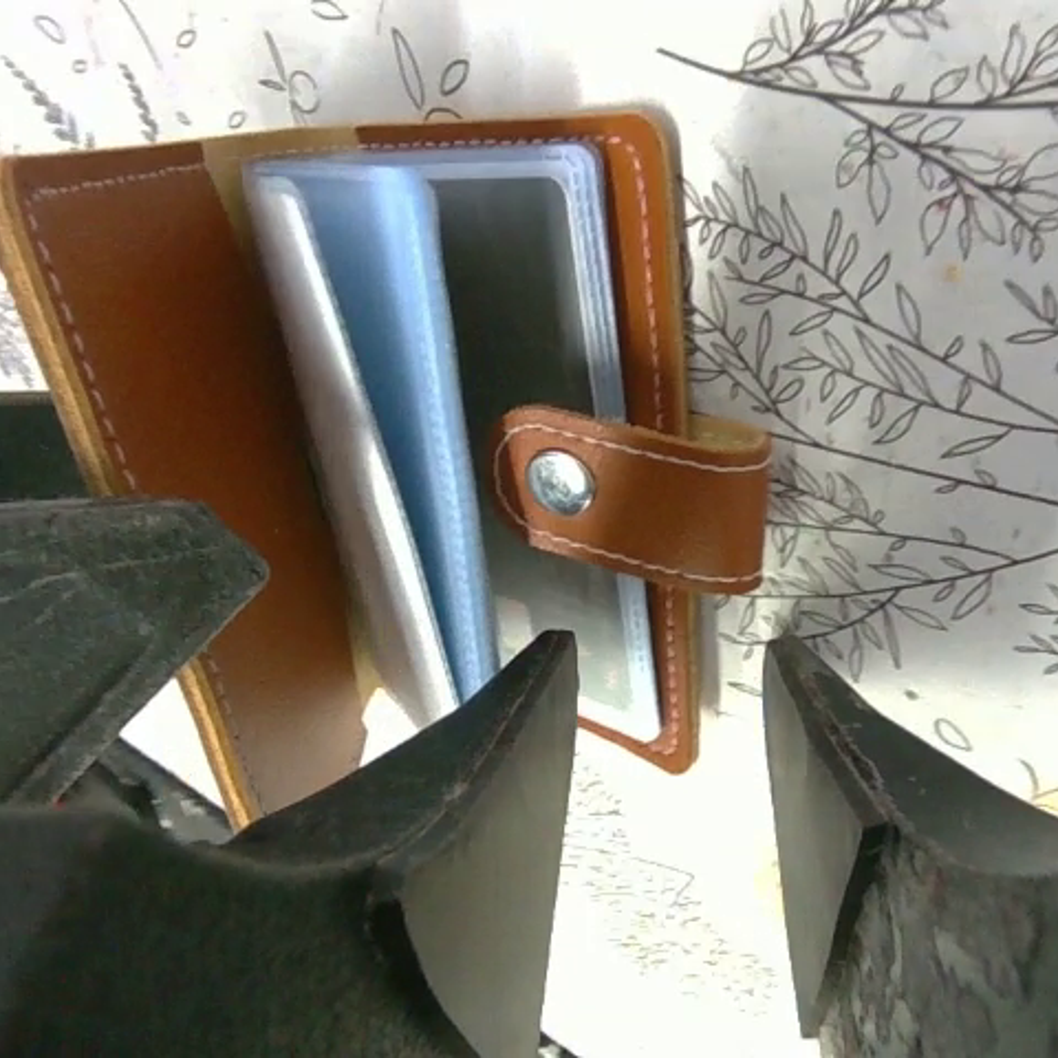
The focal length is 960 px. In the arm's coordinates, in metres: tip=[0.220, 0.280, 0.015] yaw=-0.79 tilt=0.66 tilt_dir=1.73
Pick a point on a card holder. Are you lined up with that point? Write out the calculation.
Card holder: at (117, 225)
Going straight down, the gripper lands at: (673, 653)
Gap right in the image ≈ -0.040 m
Gap up in the image ≈ 0.069 m
Image right, in the arm's axes = (cos(yaw), sin(yaw)) = (cos(-0.79), sin(-0.79)) = (0.704, -0.710)
Image up, in the arm's axes = (-sin(yaw), cos(yaw)) = (0.710, 0.704)
Move = gap right × image right + gap up × image up = -0.040 × (0.704, -0.710) + 0.069 × (0.710, 0.704) = (0.021, 0.077) m
Goal = tip + move = (0.220, 0.280) + (0.021, 0.077) = (0.241, 0.357) m
Length of the move = √(0.021² + 0.077²) = 0.080 m
Lined up (within 0.02 m)? 0.080 ≥ 0.02, so no
